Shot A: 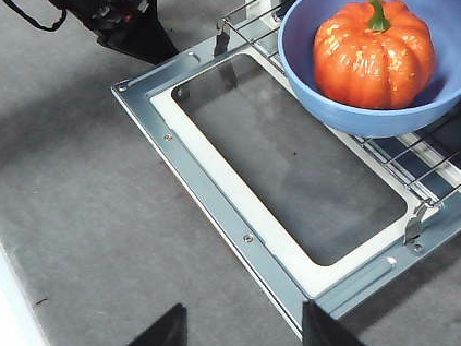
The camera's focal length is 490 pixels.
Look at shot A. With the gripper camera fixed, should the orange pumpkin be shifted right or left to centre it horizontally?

left

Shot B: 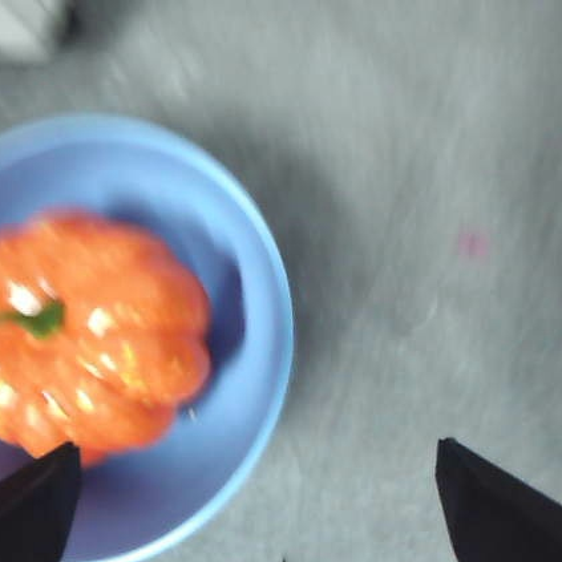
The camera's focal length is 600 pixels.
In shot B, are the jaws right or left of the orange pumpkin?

right

